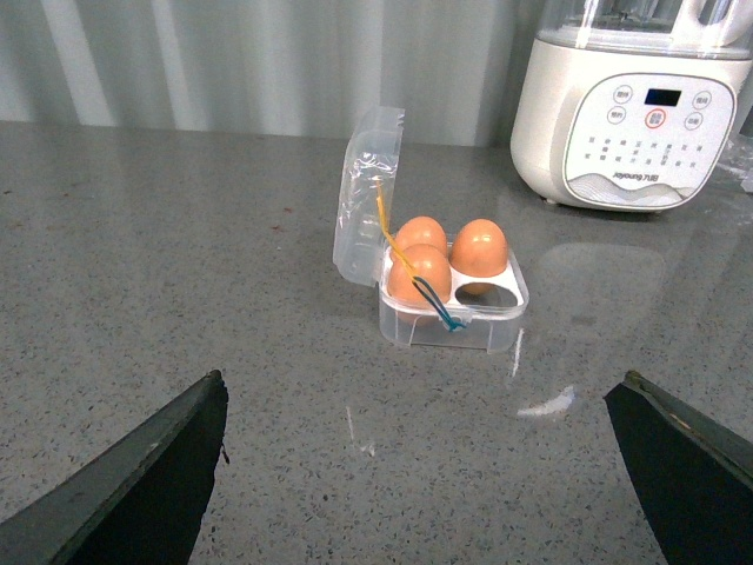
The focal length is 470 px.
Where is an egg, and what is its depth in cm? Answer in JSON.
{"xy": [419, 230], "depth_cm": 33.5}
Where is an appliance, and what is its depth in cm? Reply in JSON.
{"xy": [633, 82], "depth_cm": 43.0}
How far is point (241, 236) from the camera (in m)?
0.439
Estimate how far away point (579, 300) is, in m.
0.374
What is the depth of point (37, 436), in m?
0.239
